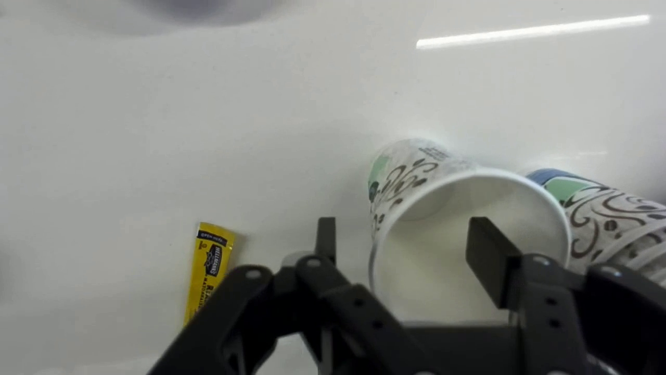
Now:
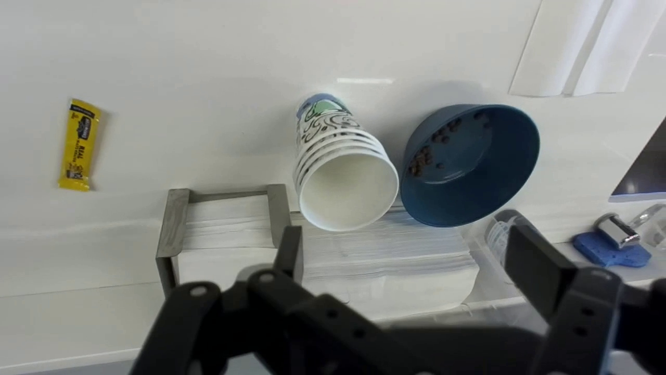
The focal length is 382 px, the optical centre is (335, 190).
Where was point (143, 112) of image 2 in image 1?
[287, 230]
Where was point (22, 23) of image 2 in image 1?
[146, 134]
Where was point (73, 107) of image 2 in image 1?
[200, 234]
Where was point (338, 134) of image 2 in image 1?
[662, 233]
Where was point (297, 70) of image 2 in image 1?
[501, 142]
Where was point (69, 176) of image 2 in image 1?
hidden
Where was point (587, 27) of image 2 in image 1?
out of view
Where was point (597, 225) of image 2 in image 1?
out of view
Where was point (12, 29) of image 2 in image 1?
[135, 144]
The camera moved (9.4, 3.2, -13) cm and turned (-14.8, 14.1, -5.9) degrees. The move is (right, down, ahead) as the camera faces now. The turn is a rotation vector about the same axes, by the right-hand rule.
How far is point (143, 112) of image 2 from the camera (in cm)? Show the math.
In image 1: (287, 230)
Lens distortion: small
With the camera's turn undone = (287, 230) rotated by (14.8, -14.1, 5.9) degrees = (186, 119)
Shift in x = 186 - 143 = 43 px
Pixels from centre = 186 - 335 = -149 px
Depth = (focal length × move right - pixels from centre × move ahead) / shift = (382 × 9.4 - (-149) × (-13)) / 43 = (3590.8 - 1937) / 43 = 1653.8 / 43 = 38.5 cm
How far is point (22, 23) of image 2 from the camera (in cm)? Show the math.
In image 1: (146, 134)
Lens distortion: small
With the camera's turn undone = (146, 134) rotated by (14.8, -14.1, 5.9) degrees = (-2, -27)
Shift in y = -27 - 23 = -50 px
Pixels from centre = -27 - 190 = -217 px
Depth = (focal length × move down - pixels from centre × move ahead) / shift = (382 × 3.2 - (-217) × (-13)) / (-50) = (1222.4 - 2821) / (-50) = -1598.6 / (-50) = 32.0 cm
